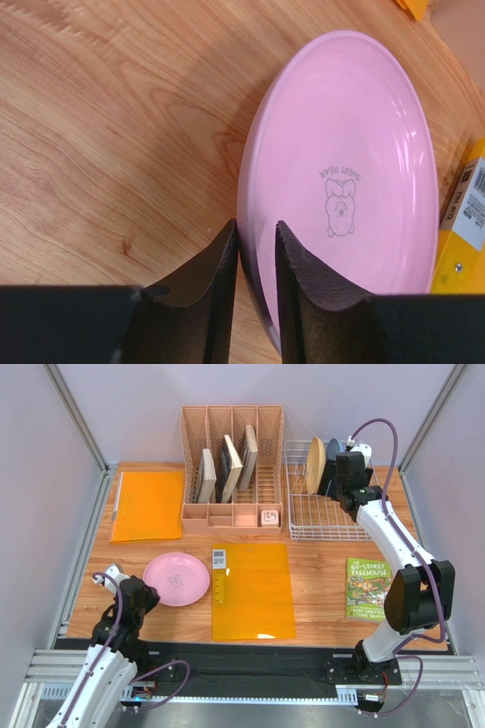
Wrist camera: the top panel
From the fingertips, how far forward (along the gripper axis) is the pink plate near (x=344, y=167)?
About 6.2 cm, forward only.
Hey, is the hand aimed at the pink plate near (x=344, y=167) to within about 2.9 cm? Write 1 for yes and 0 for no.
0
